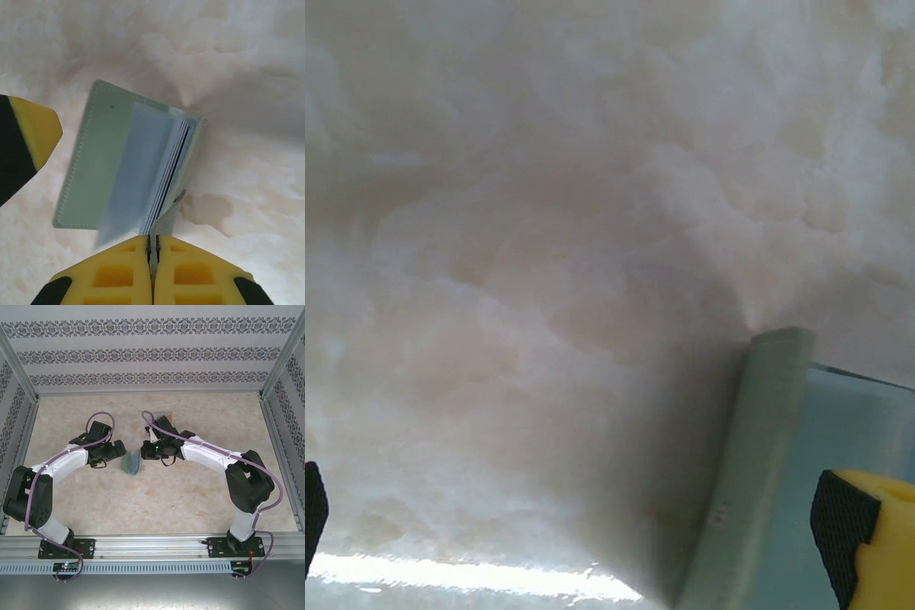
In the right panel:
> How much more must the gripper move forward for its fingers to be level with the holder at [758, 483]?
Still 2.0 in.
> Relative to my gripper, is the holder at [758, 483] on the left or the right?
Looks like right.
